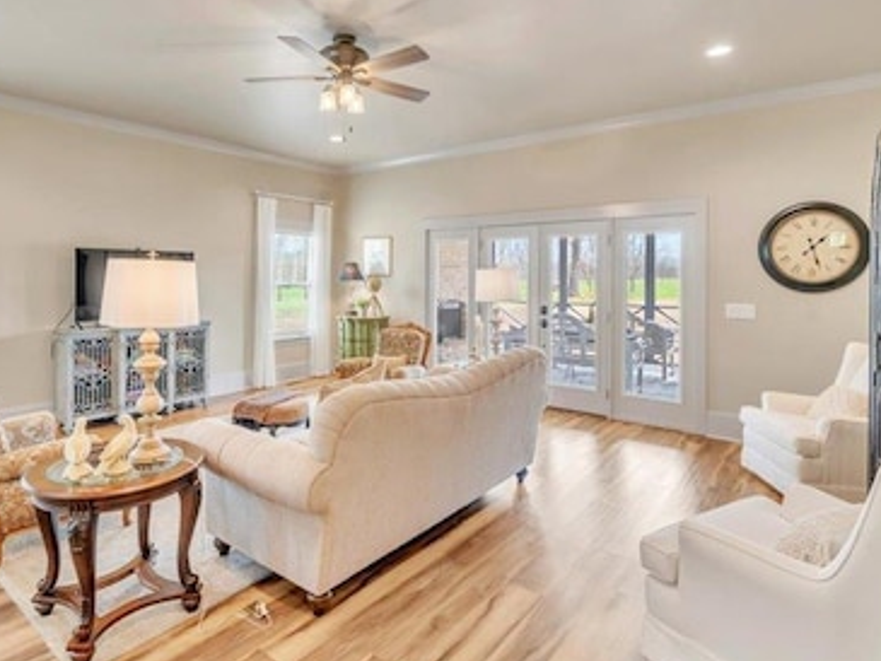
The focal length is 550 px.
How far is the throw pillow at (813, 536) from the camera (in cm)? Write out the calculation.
Edges: (777, 548), (859, 510)
Physical size ≈ 28.5 cm
Apparent size = √((859 - 777)² + (548 - 510)²) = 90 px
Distance = focal length · physical size / apparent size = 550 · 28.5 / 90 = 174.2 cm
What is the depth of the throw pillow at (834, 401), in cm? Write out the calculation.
Edges: (809, 409), (868, 412)
Physical size ≈ 37.2 cm
Apparent size = √((868 - 809)² + (412 - 409)²) = 59 px
Distance = focal length · physical size / apparent size = 550 · 37.2 / 59 = 346.8 cm
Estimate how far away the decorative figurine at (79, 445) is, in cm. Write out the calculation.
Edges: (78, 418), (78, 481)
Physical size ≈ 24.3 cm
Apparent size = 481 - 418 = 63 px
Distance = focal length · physical size / apparent size = 550 · 24.3 / 63 = 212.1 cm
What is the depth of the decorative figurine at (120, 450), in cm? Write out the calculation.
Edges: (127, 414), (111, 477)
Physical size ≈ 25.7 cm
Apparent size = √((127 - 111)² + (477 - 414)²) = 65 px
Distance = focal length · physical size / apparent size = 550 · 25.7 / 65 = 217.5 cm
